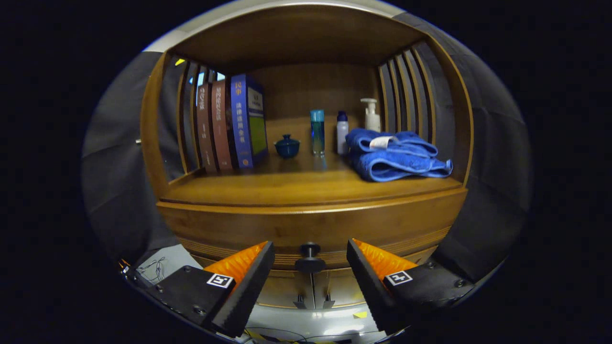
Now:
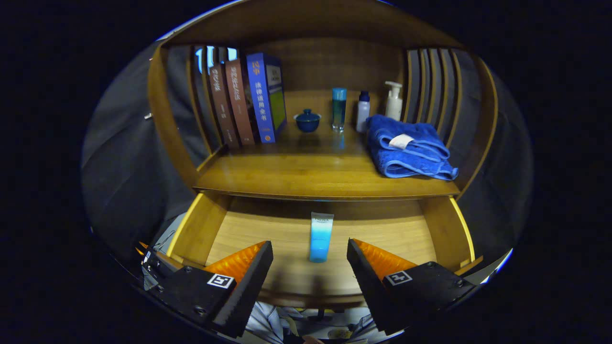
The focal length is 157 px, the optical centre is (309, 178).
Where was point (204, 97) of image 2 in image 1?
[189, 119]
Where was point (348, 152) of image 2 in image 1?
[330, 169]
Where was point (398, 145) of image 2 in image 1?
[380, 144]
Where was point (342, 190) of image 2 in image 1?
[323, 197]
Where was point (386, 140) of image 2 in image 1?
[366, 143]
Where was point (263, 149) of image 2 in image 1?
[241, 173]
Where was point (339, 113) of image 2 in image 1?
[318, 138]
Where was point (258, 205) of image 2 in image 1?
hidden
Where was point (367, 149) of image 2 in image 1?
[351, 166]
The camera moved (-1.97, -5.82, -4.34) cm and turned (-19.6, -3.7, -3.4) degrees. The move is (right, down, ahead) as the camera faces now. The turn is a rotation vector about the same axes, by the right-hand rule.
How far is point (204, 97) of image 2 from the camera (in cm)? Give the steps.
In image 1: (189, 119)
Lens distortion: too large to triangulate
Depth by eye ≈ 24.5 cm
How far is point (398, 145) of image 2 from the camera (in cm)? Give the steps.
In image 1: (380, 144)
Lens distortion: too large to triangulate
Depth by eye ≈ 22.2 cm
